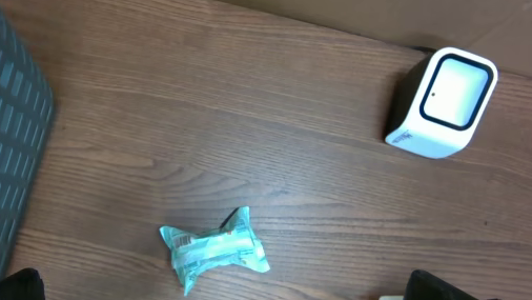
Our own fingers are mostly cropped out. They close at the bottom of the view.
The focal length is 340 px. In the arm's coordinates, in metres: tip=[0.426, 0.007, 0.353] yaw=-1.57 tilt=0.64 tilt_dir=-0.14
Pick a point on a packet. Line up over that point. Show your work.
Packet: at (212, 248)
Where the gripper would land: (190, 243)
Gap right in the image ≈ 0.027 m
Gap up in the image ≈ -0.006 m
Image right, in the arm's axes = (cos(yaw), sin(yaw)) = (cos(-1.57), sin(-1.57)) = (0.001, -1.000)
Image up, in the arm's axes = (-sin(yaw), cos(yaw)) = (1.000, 0.001)
Move = gap right × image right + gap up × image up = 0.027 × (0.001, -1.000) + (-0.006) × (1.000, 0.001) = (-0.006, -0.027) m
Goal = tip + move = (0.426, 0.007) + (-0.006, -0.027) = (0.420, -0.020) m
Distance to move = √((-0.006)² + (-0.027)²) = 0.028 m
Lined up before the move (within 0.02 m)? 0.028 ≥ 0.02, so no
